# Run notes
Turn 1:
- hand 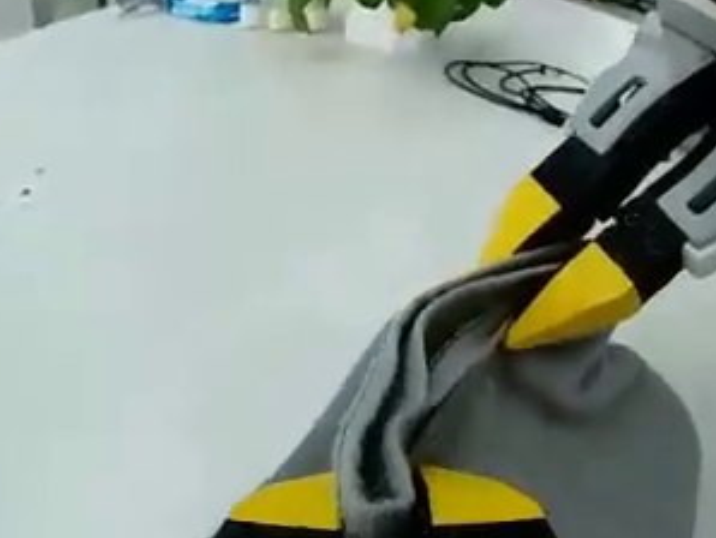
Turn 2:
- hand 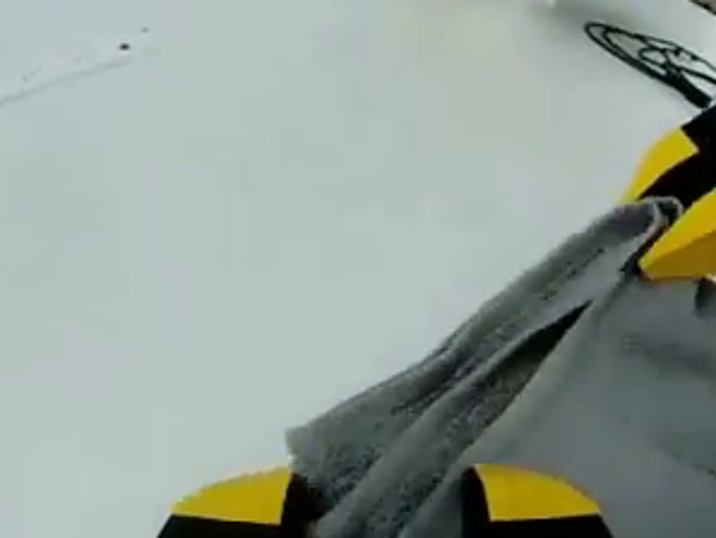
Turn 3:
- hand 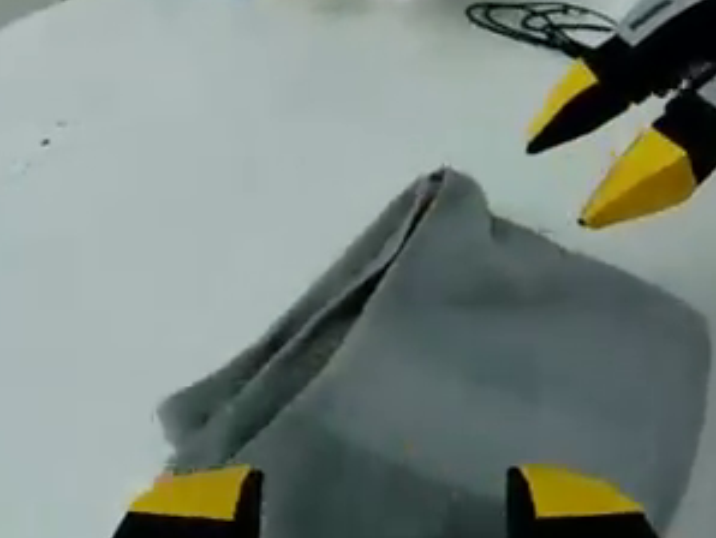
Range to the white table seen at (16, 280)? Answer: 266 mm
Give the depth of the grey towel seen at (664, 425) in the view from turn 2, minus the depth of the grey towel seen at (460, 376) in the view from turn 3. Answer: -42 mm
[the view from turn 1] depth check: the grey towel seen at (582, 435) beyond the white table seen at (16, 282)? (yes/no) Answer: no
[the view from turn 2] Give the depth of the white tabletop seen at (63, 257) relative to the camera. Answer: 194 mm
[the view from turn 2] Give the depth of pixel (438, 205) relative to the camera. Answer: 253 mm
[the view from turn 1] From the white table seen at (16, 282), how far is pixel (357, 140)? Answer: 324 mm
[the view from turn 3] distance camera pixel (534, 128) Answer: 219 mm
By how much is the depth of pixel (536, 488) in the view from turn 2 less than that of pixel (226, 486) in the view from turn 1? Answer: 121 mm
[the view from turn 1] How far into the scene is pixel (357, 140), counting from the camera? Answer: 473 mm
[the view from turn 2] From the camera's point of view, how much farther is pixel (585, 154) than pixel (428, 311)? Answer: 113 mm
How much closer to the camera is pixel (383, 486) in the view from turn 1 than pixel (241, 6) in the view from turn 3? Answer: 543 mm
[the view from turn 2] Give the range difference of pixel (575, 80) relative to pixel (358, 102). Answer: 101 mm
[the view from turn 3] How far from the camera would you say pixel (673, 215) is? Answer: 316 mm
